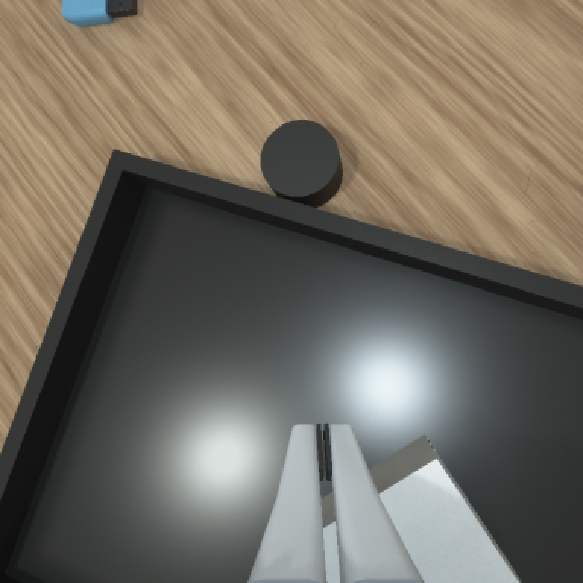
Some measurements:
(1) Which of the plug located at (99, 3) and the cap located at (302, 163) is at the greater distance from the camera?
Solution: the plug
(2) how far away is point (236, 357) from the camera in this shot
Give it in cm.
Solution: 21.6 centimetres
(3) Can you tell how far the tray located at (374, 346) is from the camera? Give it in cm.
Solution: 20.7 centimetres
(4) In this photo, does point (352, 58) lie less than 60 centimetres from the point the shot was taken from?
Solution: yes
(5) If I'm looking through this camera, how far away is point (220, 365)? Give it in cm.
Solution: 21.6 centimetres
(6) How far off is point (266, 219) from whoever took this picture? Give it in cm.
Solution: 21.2 centimetres
